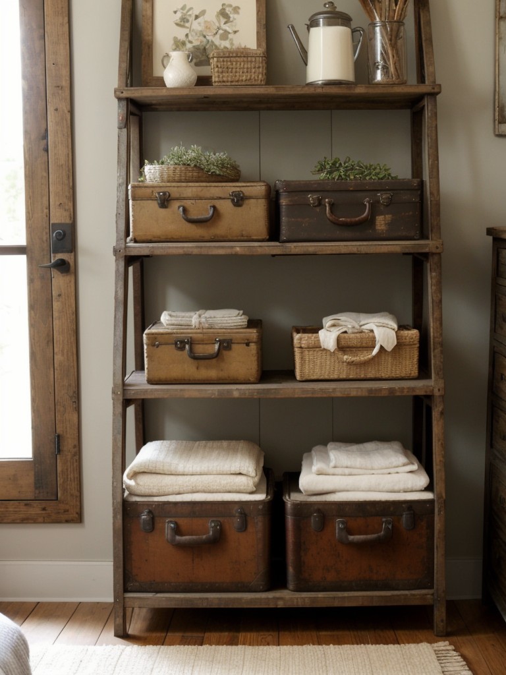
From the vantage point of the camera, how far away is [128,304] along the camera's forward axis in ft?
8.90

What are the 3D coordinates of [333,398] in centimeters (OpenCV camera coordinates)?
(28, 21, 275)

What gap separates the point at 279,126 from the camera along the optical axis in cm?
264

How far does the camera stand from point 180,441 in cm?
262

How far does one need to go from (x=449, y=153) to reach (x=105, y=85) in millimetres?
1183

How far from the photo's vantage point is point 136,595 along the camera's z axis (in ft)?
7.94

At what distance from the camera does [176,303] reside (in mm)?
2727

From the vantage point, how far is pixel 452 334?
2.72 meters

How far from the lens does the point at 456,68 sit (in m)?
2.61

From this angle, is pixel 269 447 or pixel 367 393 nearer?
pixel 367 393

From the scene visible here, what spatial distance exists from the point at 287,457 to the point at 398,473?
1.60ft

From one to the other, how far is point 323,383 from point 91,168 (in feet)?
3.55

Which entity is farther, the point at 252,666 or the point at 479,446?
the point at 479,446

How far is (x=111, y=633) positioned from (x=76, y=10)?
2052mm

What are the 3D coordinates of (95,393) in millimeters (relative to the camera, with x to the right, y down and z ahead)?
(-553, 196, 2746)

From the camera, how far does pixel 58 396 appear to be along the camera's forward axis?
273 cm

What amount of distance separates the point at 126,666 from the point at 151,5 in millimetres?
2077

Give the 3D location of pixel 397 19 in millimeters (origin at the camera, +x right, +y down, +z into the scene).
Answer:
(439, -964, 2367)

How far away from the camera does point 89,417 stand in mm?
2756

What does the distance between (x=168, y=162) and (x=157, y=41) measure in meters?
0.48
